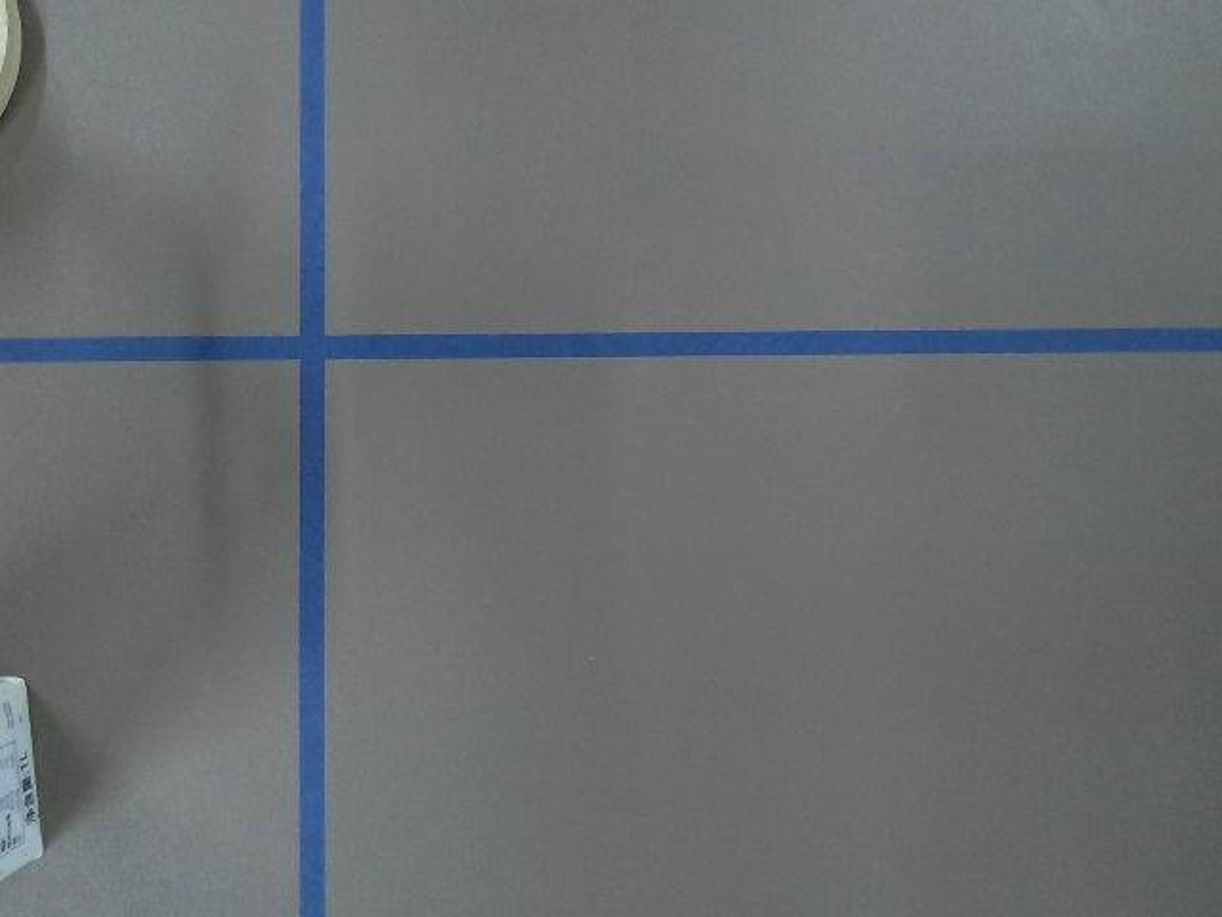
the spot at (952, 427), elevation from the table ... 0 millimetres.
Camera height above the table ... 362 millimetres.
